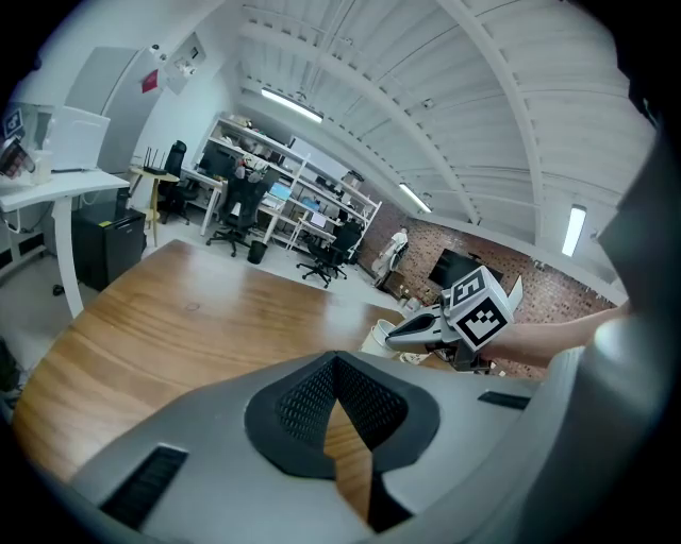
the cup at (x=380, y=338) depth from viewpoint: 28 cm
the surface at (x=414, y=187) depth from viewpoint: 378 cm
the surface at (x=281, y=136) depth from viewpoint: 330 cm
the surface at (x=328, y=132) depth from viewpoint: 278 cm
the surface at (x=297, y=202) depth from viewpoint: 298 cm
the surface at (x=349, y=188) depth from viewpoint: 319 cm
